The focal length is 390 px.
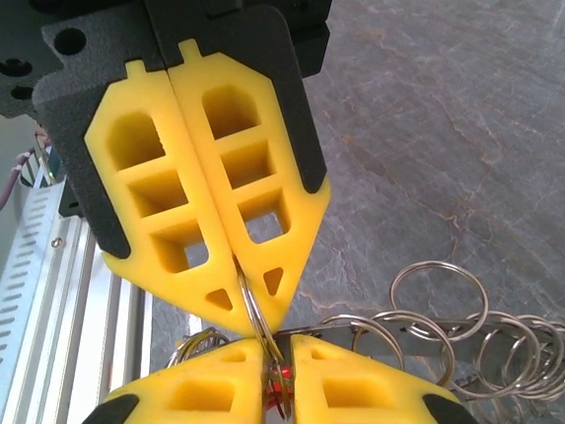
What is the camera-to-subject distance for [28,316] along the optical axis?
315mm

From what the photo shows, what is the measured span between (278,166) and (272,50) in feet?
0.080

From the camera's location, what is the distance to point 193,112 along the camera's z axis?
80 millimetres

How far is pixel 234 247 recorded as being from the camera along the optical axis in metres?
0.086

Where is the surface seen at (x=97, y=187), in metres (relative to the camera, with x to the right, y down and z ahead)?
(-0.038, -0.005, 0.079)

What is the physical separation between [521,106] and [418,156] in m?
0.109

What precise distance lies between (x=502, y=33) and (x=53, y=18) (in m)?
0.466

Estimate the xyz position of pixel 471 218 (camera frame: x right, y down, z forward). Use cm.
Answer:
(14.3, 0.5, 29.1)

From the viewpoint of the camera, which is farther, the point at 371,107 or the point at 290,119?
the point at 371,107

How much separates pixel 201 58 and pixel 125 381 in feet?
0.855

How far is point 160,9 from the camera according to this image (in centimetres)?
7.7

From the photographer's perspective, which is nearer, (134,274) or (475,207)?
(134,274)

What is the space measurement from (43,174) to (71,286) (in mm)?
161

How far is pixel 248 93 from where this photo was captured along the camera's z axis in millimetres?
82

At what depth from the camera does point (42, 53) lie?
0.087 meters

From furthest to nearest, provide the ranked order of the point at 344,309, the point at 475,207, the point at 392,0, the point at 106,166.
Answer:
the point at 392,0
the point at 475,207
the point at 344,309
the point at 106,166

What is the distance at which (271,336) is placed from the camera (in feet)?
0.292

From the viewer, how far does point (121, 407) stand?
6.1cm

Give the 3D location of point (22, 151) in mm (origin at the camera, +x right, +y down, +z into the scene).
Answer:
(-313, -73, 455)

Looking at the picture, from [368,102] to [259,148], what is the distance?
1.088 feet

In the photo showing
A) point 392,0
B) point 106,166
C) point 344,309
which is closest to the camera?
point 106,166

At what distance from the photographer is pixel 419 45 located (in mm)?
429

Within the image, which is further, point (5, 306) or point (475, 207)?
point (5, 306)
